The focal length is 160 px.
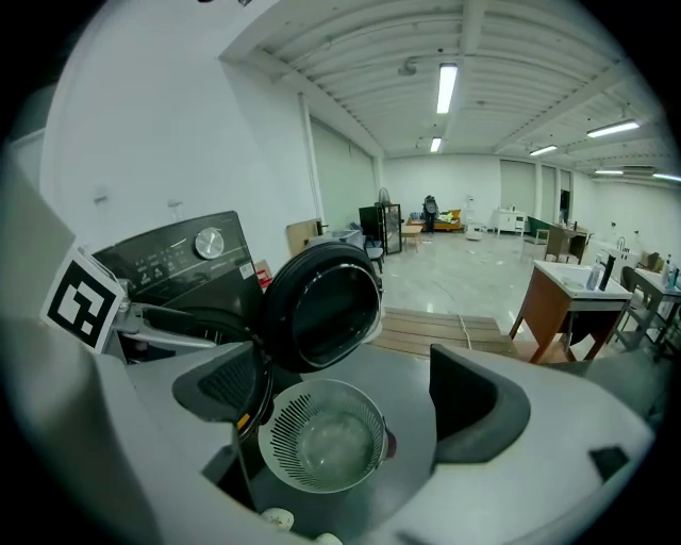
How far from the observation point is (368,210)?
9.178 feet

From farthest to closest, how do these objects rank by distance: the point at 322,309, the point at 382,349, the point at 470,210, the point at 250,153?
the point at 470,210 > the point at 250,153 > the point at 382,349 > the point at 322,309

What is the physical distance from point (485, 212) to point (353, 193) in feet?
14.886

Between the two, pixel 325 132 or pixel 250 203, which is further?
pixel 325 132

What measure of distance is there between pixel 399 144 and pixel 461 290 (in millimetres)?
4493

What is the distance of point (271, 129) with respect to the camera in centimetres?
118.5

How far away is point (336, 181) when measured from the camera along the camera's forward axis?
103.83 inches

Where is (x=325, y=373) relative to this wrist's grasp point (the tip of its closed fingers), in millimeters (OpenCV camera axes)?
(-75, 491, 651)

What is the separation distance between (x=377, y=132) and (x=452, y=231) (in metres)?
3.962

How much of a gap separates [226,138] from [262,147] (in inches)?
14.14

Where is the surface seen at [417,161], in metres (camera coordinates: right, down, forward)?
(2.544, -3.596, 4.387)

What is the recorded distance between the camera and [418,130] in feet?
9.443

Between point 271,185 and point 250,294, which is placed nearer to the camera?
point 250,294

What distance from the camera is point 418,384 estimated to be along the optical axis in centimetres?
61.6

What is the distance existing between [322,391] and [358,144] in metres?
4.644

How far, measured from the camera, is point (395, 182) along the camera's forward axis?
4.934m

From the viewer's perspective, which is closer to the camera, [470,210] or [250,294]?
[250,294]

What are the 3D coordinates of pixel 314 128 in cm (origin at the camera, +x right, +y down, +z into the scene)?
(-40.1, -218.0, 196.6)

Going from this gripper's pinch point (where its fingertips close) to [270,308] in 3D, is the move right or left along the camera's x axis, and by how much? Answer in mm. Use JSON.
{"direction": "left", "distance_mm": 166}

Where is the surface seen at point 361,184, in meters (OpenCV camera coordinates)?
(0.516, -2.133, 3.698)

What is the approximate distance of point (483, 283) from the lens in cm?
176.2

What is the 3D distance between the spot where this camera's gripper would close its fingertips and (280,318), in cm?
31.9

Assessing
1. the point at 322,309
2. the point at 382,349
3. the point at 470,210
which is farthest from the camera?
the point at 470,210

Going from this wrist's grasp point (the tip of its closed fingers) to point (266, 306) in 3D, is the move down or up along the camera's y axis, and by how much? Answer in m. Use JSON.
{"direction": "down", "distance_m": 0.037}

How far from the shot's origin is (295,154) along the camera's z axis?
153.1 centimetres

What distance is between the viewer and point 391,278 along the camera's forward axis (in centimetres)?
233.5

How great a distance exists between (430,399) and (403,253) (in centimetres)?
304.8
